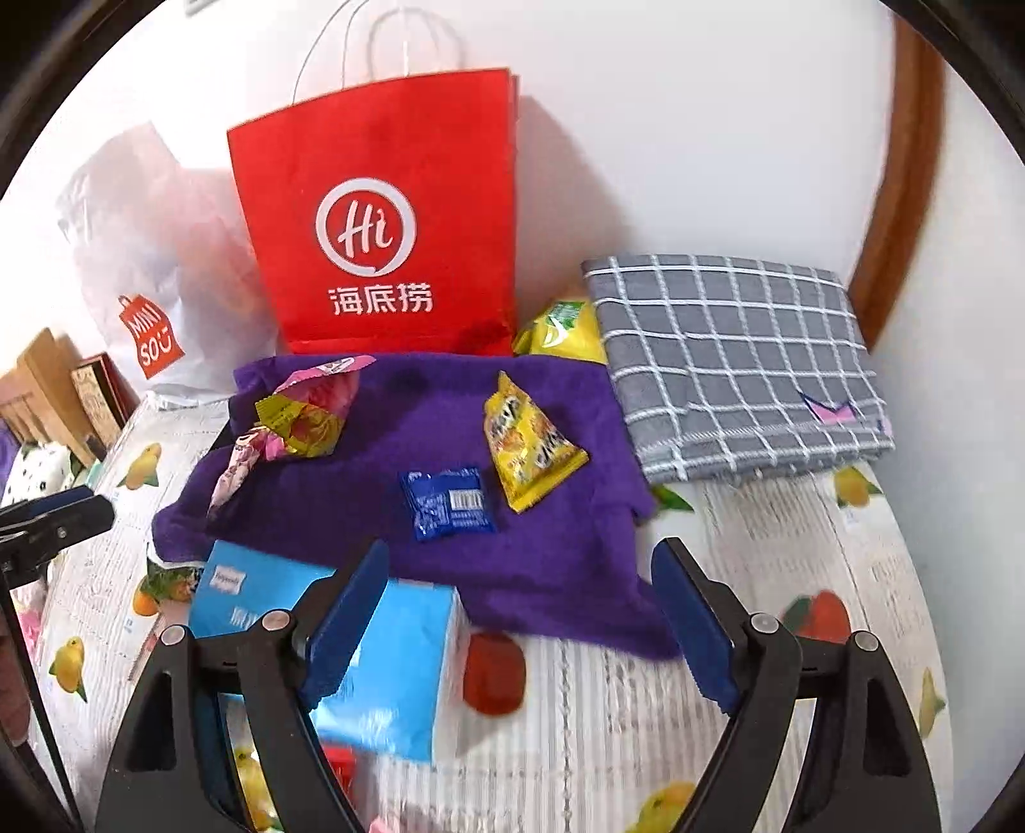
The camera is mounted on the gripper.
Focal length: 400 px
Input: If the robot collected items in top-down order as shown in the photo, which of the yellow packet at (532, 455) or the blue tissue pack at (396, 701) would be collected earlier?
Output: the yellow packet
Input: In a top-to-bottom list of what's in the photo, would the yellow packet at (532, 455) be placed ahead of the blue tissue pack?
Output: yes
